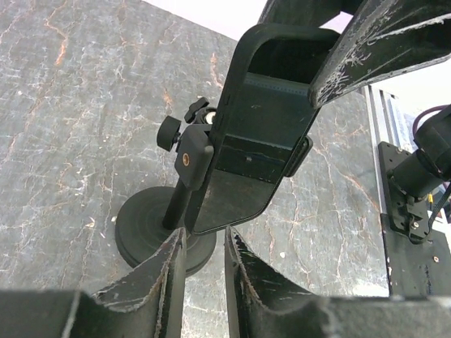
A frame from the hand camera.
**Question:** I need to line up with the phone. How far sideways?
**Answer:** 0.033 m to the right.

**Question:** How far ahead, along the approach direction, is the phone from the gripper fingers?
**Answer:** Around 0.065 m.

